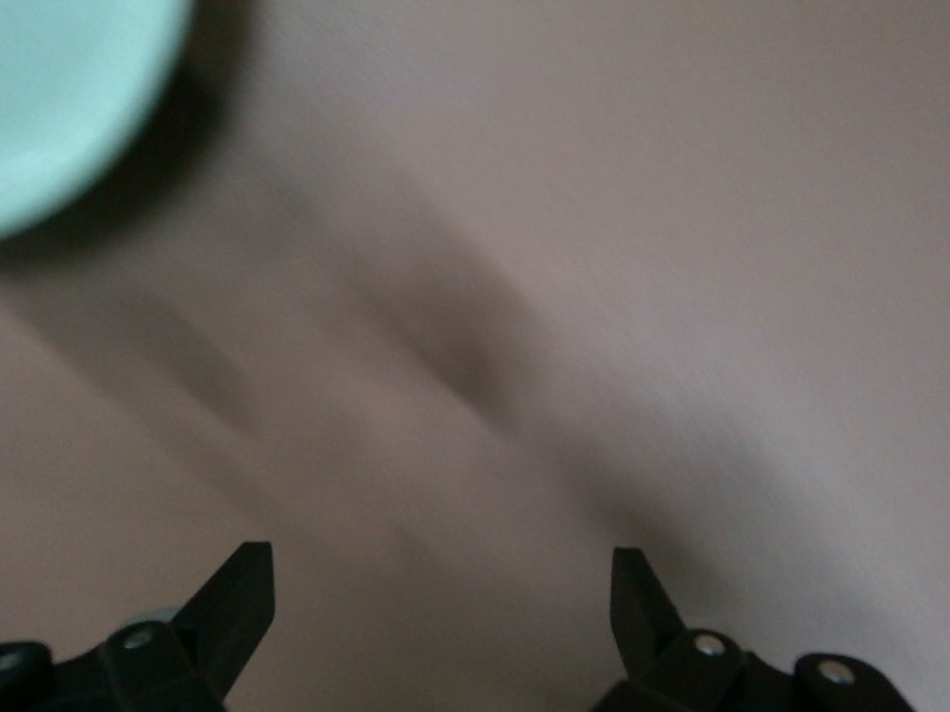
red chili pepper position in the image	no red chili pepper visible
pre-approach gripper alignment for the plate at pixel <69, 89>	left by 4.3 in; up by 5.5 in
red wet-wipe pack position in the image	not in this picture
